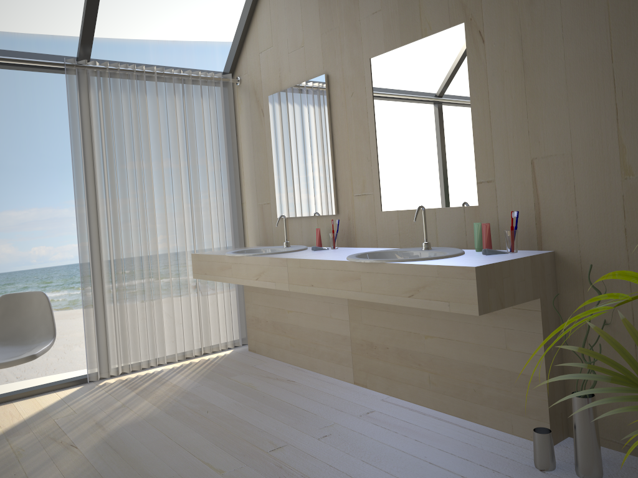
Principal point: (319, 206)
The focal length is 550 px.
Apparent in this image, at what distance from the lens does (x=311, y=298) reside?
3445 mm

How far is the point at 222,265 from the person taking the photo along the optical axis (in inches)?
139

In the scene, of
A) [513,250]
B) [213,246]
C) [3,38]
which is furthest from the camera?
[3,38]

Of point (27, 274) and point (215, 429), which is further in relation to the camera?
point (27, 274)

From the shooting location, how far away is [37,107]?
12.7 metres

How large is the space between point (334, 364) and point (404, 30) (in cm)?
195

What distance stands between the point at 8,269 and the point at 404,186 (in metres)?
12.0

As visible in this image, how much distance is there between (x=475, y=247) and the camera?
8.19 ft

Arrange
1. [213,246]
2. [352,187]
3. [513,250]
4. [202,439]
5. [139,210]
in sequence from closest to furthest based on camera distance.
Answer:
[513,250]
[202,439]
[352,187]
[139,210]
[213,246]

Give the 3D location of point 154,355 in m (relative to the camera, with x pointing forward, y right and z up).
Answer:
(3.76, -1.12, -1.02)

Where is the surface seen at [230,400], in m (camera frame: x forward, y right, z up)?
(3.05, -0.49, -1.08)

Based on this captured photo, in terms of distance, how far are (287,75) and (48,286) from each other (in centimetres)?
1105

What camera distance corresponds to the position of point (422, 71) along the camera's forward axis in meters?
2.81

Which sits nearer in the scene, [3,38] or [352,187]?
[352,187]

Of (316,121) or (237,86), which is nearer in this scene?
(316,121)

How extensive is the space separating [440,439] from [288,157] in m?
2.06

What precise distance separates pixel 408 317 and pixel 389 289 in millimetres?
538

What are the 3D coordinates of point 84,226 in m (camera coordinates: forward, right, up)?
(3.53, -1.50, -0.13)

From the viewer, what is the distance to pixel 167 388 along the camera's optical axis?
3.37m

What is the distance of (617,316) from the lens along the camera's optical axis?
6.90 ft

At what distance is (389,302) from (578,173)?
917 mm

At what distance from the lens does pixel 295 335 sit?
361cm

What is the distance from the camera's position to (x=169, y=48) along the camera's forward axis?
1387 cm
